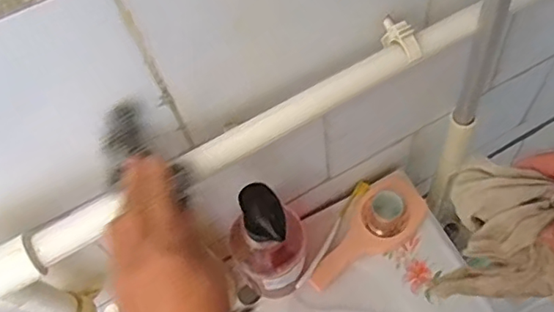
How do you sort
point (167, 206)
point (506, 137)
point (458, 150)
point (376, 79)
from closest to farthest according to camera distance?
point (167, 206) → point (376, 79) → point (458, 150) → point (506, 137)

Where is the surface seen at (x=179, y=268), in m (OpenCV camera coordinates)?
(-0.060, 0.070, 0.354)

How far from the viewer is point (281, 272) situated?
57.5 centimetres

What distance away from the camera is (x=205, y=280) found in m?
0.37

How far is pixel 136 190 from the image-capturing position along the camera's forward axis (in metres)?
0.39

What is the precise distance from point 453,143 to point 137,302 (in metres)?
0.46

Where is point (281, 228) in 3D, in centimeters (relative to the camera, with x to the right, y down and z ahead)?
(0.5, 6.2, 48.1)

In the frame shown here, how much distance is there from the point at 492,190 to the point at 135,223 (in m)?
0.23

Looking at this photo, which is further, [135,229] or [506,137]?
[506,137]

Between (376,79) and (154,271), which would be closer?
(154,271)

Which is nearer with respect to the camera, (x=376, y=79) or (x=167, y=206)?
(x=167, y=206)

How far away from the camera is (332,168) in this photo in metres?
0.66

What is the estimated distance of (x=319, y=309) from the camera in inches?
27.23

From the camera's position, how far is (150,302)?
13.70 inches

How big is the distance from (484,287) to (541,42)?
0.41 metres

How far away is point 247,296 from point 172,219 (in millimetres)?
345

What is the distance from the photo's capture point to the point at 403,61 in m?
0.47

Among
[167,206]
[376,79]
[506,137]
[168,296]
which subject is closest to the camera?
[168,296]

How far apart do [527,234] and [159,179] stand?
251 millimetres

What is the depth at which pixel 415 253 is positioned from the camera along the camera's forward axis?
2.257ft

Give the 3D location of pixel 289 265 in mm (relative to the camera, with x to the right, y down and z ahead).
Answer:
(13, 114, 582)

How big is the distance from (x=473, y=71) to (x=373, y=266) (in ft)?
0.91

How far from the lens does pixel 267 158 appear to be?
0.59m
